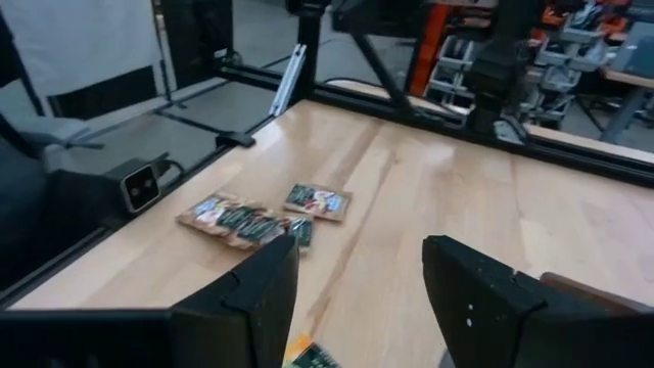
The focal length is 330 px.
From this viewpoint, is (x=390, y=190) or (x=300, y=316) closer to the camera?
(x=300, y=316)

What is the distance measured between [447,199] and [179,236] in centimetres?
34.1

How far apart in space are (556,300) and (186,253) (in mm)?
329

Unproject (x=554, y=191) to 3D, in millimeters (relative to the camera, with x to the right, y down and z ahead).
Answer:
(349, 8, 508)

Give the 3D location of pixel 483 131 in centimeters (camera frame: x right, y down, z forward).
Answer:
(28.6, -10.1, 60.8)

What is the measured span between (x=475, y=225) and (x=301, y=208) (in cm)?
22.0

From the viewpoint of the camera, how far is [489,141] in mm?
604

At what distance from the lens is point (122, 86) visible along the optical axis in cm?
215.1

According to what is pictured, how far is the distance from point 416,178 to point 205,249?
31.0 cm

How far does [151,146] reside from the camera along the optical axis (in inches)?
77.28

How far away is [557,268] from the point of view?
14.61 inches

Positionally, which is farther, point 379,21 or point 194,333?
point 379,21

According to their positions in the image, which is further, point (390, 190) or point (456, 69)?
point (456, 69)

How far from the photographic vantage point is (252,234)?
1.113 feet

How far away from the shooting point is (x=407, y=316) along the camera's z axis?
0.984ft

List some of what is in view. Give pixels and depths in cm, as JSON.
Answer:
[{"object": "pale sachets", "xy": [260, 217], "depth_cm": 36.3}]

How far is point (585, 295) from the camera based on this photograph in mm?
261

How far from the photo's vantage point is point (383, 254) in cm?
36.0
